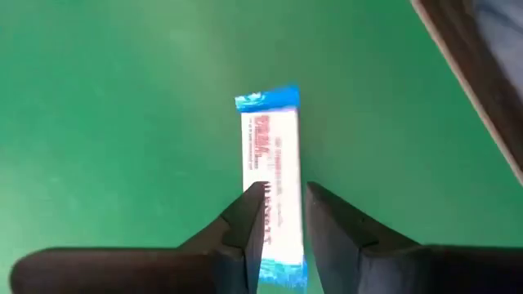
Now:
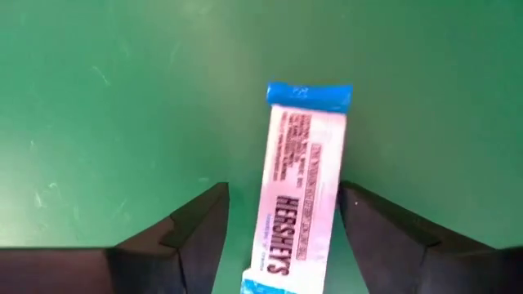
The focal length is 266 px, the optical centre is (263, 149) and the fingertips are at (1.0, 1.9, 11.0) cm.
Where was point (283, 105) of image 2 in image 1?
[249, 112]
